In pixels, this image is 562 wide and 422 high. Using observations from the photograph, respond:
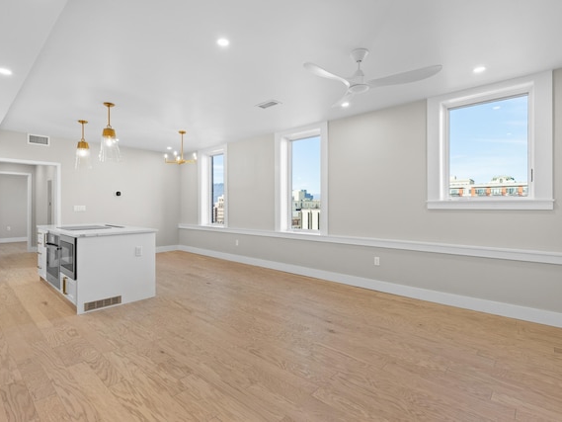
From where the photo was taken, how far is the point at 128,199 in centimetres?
711

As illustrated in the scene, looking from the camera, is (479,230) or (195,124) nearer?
(479,230)

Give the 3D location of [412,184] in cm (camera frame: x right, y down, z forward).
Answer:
(183, -37, 422)

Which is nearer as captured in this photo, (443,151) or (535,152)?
(535,152)

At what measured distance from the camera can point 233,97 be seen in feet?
13.0

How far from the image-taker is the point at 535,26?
8.10 feet

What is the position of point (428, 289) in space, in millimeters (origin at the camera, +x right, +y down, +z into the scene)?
(1962, 1045, 4052)

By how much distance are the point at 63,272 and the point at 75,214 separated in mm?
3088

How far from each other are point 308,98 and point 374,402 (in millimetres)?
3472

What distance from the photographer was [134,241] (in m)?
3.81

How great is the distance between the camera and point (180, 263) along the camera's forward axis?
6.27m

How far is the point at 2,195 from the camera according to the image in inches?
352

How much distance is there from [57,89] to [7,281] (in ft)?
11.2

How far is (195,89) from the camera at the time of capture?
3.65 meters

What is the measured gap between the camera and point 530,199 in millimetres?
3378

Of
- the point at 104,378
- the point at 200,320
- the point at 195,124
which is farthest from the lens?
the point at 195,124

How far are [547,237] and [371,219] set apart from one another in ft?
6.49

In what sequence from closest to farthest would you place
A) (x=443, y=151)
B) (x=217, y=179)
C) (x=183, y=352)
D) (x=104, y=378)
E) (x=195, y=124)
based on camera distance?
(x=104, y=378) < (x=183, y=352) < (x=443, y=151) < (x=195, y=124) < (x=217, y=179)

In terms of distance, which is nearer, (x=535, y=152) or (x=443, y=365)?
(x=443, y=365)

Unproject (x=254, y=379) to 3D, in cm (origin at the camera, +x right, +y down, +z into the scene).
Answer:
(-20, 124, 218)

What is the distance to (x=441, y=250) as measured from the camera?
3.94m

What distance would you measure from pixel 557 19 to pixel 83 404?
14.4ft

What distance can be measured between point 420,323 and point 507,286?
1.17 metres
